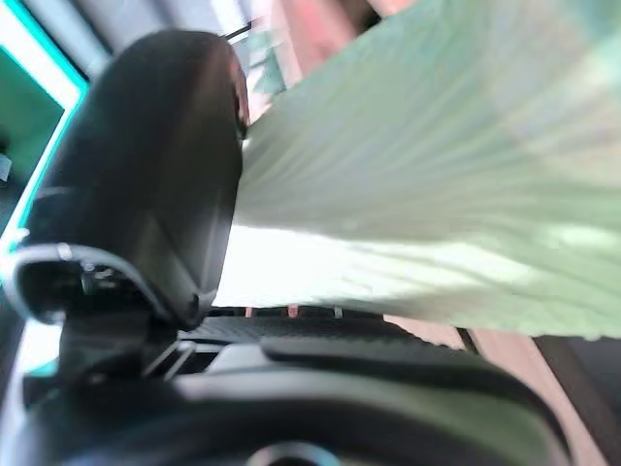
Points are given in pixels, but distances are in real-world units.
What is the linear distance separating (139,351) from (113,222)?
2.2 cm

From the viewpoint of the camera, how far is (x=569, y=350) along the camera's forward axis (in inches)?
8.48

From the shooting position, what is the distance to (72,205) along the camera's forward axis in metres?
0.049

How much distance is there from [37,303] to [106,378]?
0.061 ft

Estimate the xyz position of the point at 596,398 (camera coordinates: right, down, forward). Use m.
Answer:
(0.214, 0.113, 0.197)

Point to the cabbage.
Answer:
(437, 194)

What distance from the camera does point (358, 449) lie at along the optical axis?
0.040m

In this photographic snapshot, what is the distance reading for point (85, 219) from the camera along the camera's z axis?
47 mm

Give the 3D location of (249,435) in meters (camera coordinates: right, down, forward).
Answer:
(-0.005, 0.027, 0.040)

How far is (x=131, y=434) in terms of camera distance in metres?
0.041

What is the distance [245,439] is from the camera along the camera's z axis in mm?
40

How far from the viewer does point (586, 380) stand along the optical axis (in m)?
0.204

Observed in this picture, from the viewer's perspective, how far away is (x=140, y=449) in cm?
4.0
